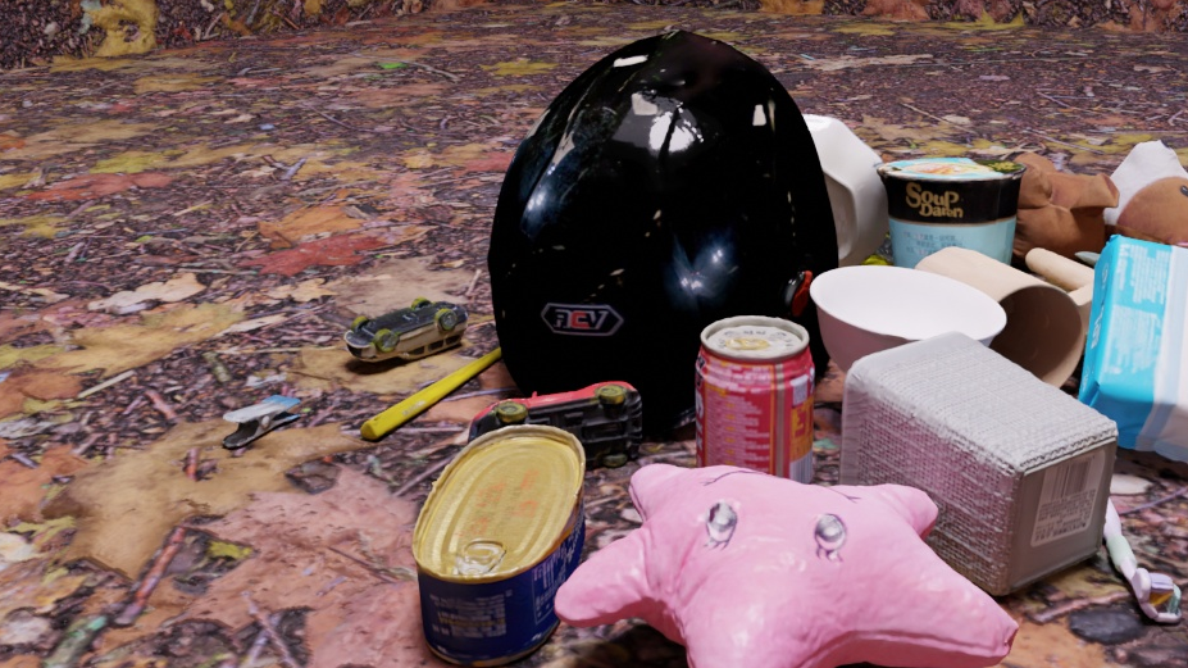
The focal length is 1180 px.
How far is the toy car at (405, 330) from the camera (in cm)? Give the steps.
Endpoints: (348, 350), (466, 313)
Physical size ≈ 9.1 cm
Size in pixels = √((466 - 348)² + (350 - 313)²) = 124 px
Depth = focal length · physical size / size in pixels = 1180 · 9.1 / 124 = 86.6 cm
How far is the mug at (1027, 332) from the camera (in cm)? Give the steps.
Endpoints: (915, 267), (1091, 297)
Physical size ≈ 12.2 cm
Size in pixels = √((1091 - 915)² + (297 - 267)²) = 179 px
Depth = focal length · physical size / size in pixels = 1180 · 12.2 / 179 = 80.4 cm
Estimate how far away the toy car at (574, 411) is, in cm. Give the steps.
Endpoints: (469, 425), (641, 424)
Physical size ≈ 10.2 cm
Size in pixels = √((641 - 469)² + (425 - 424)²) = 172 px
Depth = focal length · physical size / size in pixels = 1180 · 10.2 / 172 = 70.0 cm
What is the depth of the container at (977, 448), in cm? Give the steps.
Endpoints: (843, 388), (1103, 542)
Physical size ≈ 15.6 cm
Size in pixels = √((1103 - 843)² + (542 - 388)²) = 302 px
Depth = focal length · physical size / size in pixels = 1180 · 15.6 / 302 = 61.0 cm
